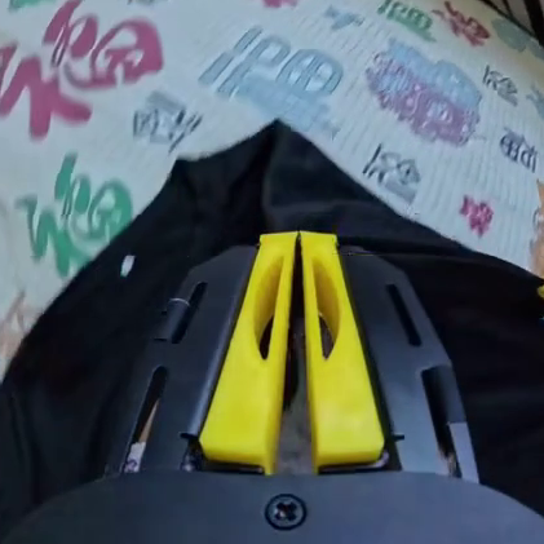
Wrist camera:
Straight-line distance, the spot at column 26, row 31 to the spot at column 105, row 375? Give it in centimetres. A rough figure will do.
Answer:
54 centimetres.
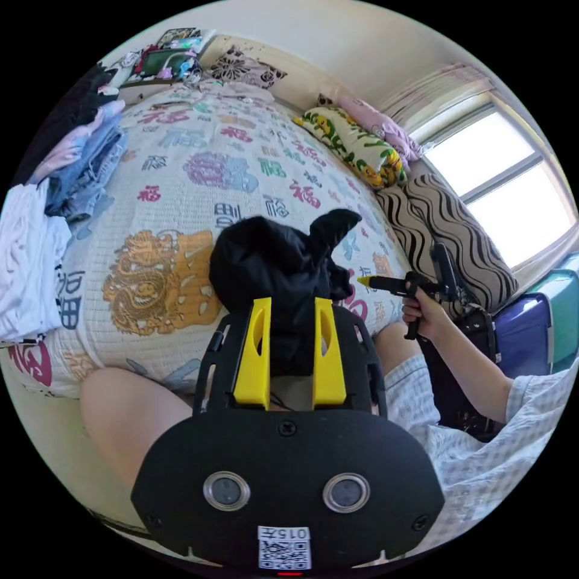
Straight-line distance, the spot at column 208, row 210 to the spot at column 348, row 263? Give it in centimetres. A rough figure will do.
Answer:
46 centimetres.
